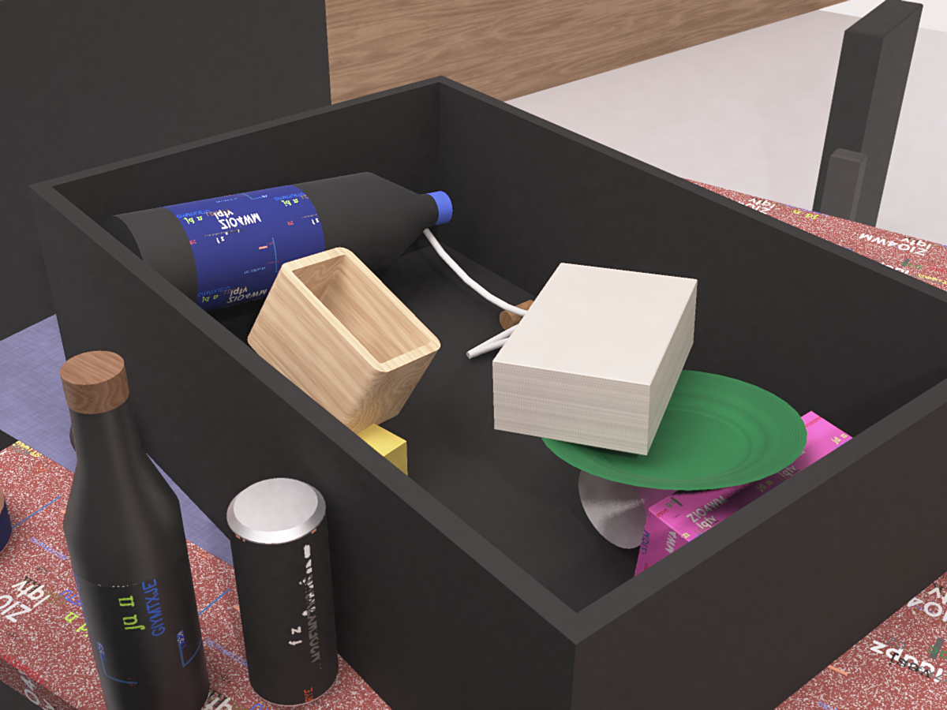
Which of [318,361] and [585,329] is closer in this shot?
[585,329]

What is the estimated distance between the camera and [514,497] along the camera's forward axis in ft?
2.743

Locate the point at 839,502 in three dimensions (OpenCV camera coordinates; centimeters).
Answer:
(19.3, 7.8, 61.2)

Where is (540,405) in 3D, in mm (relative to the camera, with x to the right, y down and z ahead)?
(40, 30, 690)

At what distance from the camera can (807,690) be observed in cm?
69.3

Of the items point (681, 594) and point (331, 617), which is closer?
point (681, 594)

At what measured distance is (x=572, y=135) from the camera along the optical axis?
97.5 cm

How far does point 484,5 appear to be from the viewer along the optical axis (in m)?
3.800

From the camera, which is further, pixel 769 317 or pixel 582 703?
pixel 769 317

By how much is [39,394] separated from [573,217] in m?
0.468

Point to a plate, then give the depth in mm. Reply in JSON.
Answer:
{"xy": [703, 439], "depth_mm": 723}

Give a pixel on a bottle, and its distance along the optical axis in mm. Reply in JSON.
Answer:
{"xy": [275, 233], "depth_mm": 927}

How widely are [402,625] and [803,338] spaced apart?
38.8 centimetres

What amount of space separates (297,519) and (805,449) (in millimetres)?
317

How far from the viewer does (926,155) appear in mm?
3671

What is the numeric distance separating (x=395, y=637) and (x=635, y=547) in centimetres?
21.9

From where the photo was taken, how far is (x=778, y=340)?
0.865 m

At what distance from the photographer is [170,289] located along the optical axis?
74.9 cm

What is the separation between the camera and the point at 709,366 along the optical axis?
0.932 meters
